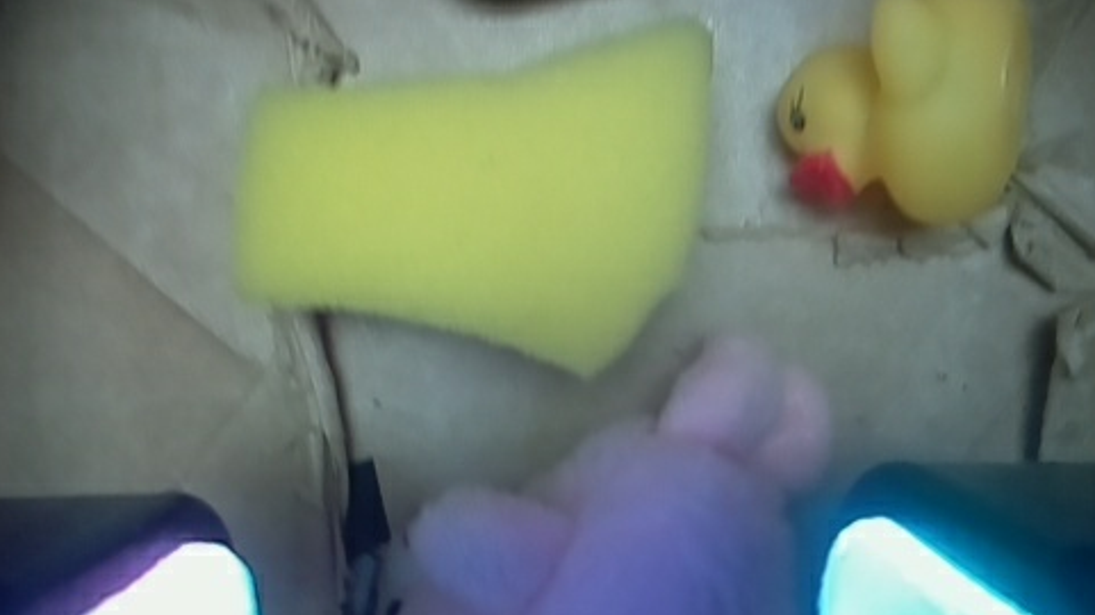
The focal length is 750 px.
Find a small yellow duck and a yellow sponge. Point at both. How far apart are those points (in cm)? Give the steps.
Small yellow duck: at (918, 115), depth ≈ 9.1 cm
Yellow sponge: at (515, 208), depth ≈ 9.1 cm
Difference in the image plane ≈ 5.1 cm
Depth difference = 9.1 - 9.1 = 0.0 cm
Total distance = √(difference in the image plane² + depth difference²) = √(5.1² + 0.0²) = 5.1 cm
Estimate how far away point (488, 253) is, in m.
0.09
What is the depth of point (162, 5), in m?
0.12
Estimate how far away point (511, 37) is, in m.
0.12
